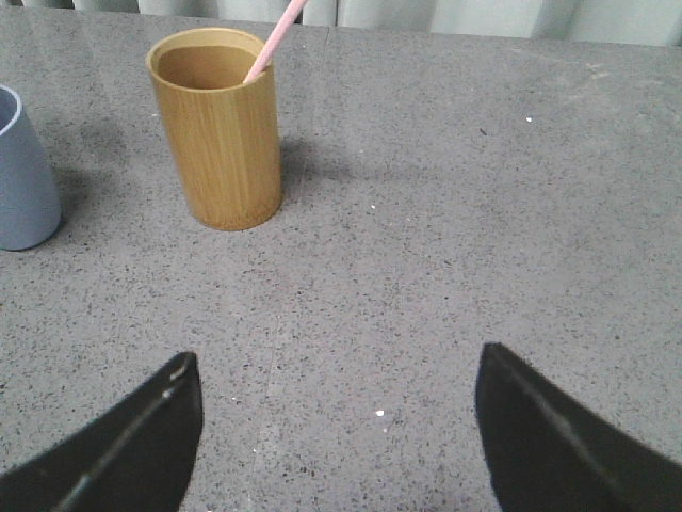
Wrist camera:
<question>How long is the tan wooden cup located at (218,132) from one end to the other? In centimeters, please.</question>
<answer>14.6 cm.</answer>
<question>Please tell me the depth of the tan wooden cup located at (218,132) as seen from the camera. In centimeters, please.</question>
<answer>34.3 cm.</answer>
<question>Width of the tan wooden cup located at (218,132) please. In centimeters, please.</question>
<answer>7.6 cm.</answer>
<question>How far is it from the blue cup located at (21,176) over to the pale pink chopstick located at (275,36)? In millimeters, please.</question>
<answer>198 mm.</answer>
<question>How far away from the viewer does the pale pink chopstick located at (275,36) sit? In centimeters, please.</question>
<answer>31.3 cm.</answer>
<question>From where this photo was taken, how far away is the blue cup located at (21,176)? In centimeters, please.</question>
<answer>35.8 cm.</answer>
